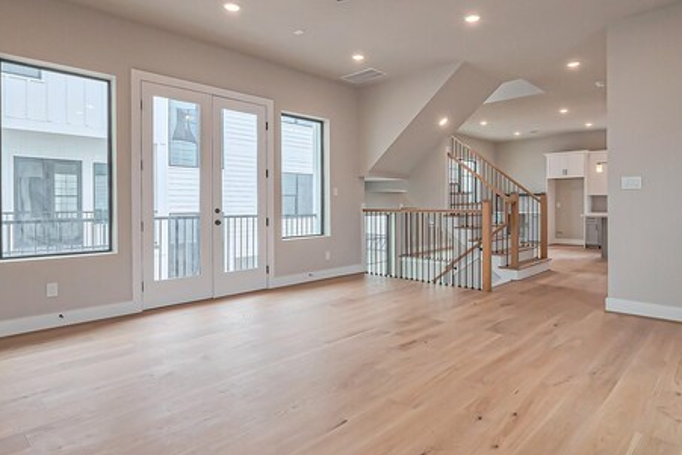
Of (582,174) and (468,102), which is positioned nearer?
(468,102)

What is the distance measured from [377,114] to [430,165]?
1.72m

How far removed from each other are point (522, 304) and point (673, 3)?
3323 millimetres

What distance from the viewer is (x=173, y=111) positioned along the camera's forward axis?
4563 mm

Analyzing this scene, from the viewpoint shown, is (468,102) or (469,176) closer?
(468,102)

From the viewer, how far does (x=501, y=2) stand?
3.79 metres

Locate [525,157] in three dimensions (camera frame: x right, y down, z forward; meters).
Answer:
(5.40, -2.07, 12.03)

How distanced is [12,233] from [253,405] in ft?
9.43

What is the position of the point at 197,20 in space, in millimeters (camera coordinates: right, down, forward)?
(-1492, -2158, 4140)

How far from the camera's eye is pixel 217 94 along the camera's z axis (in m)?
4.88

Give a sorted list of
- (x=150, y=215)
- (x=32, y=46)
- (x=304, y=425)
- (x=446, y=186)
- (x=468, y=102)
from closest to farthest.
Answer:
(x=304, y=425), (x=32, y=46), (x=150, y=215), (x=468, y=102), (x=446, y=186)

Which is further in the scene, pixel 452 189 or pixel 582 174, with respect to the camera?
pixel 582 174

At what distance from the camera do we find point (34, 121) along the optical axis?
375cm

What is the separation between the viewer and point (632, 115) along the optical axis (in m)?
4.16

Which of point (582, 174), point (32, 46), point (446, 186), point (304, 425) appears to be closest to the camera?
point (304, 425)

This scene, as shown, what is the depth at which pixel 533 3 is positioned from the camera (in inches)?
150

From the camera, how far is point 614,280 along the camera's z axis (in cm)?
437

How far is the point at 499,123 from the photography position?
9614 millimetres

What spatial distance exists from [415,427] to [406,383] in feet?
1.68

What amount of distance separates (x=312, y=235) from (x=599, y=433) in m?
4.55

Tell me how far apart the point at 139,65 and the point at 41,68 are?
872 mm

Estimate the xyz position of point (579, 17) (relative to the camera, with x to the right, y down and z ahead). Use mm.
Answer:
(2438, -2152, 4103)

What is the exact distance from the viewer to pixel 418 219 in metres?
6.59
